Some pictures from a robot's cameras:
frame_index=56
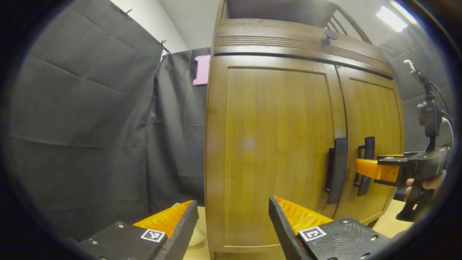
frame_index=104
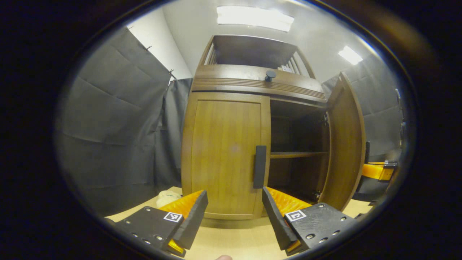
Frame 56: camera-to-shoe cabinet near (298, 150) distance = 20 cm
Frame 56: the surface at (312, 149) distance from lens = 20 cm
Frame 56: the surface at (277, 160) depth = 21 cm
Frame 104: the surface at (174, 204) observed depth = 8 cm
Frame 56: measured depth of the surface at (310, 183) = 20 cm
